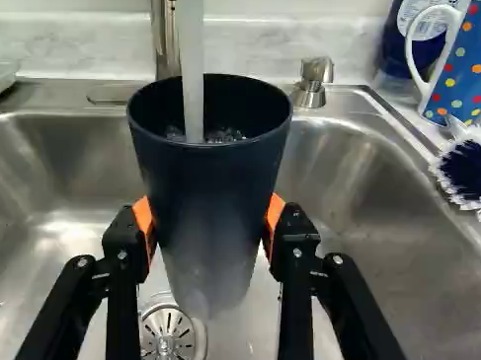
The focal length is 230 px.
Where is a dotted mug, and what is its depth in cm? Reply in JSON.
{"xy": [473, 68], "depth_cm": 24.8}
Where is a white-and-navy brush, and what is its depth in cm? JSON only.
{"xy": [473, 170], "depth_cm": 19.1}
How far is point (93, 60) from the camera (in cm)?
38.9
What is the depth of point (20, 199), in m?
0.353
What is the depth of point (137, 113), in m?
0.108
